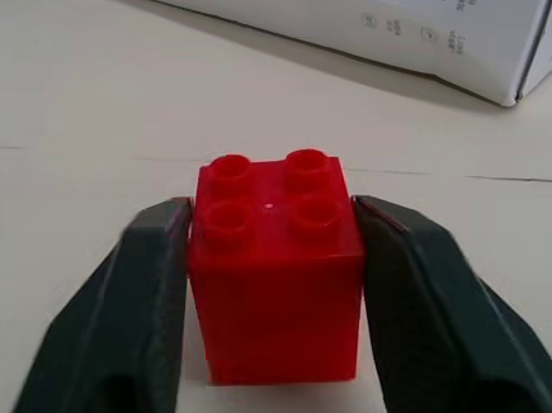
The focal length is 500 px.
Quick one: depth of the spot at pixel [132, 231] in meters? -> ~0.076 meters
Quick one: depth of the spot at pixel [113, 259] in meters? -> ~0.070 meters
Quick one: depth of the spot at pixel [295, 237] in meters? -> ~0.088 meters
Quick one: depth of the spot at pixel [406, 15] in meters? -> ~0.224 meters
